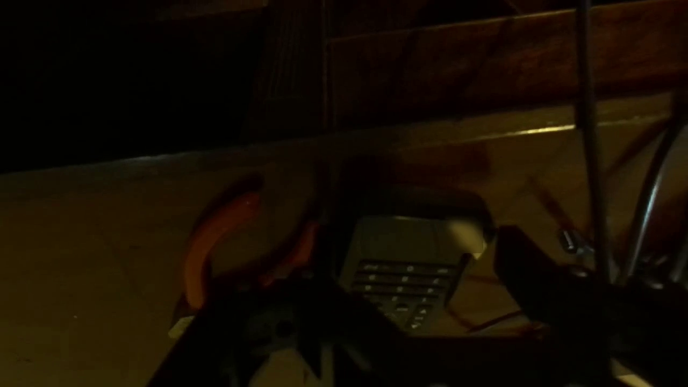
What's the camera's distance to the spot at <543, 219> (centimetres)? Approximately 18.8 centimetres.
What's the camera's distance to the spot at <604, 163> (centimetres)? Approximately 16.7 centimetres.
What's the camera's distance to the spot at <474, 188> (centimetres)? Approximately 16.9 centimetres.
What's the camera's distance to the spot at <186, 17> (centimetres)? Approximately 34.1 centimetres.
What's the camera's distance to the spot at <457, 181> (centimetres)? Approximately 16.6 centimetres.
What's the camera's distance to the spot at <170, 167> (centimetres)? Approximately 15.3 centimetres.
